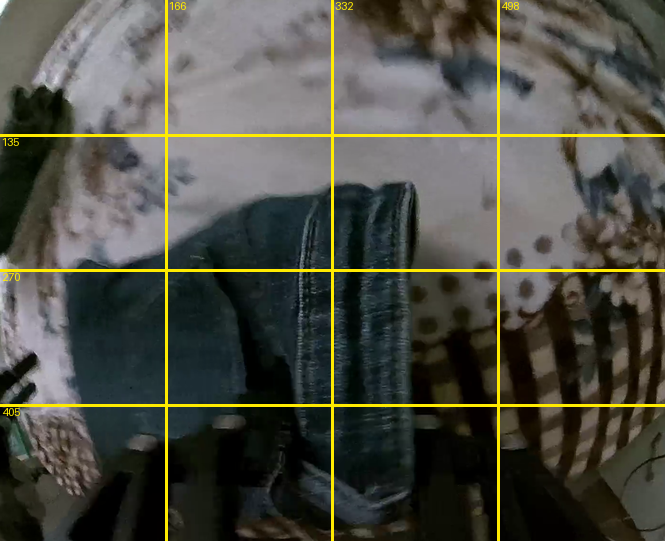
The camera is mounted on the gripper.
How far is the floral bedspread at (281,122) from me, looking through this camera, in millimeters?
I'd estimate 189 mm.
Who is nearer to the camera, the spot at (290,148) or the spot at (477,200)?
The spot at (477,200) is in front.
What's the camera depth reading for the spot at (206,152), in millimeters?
Roughly 212 mm.
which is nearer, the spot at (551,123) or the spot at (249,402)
It looks like the spot at (249,402) is nearer.
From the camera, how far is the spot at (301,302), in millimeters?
The spot at (301,302) sits about 88 mm away.
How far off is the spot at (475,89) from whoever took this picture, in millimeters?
Roughly 146 mm from the viewpoint.
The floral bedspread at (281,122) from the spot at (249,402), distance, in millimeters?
~180 mm
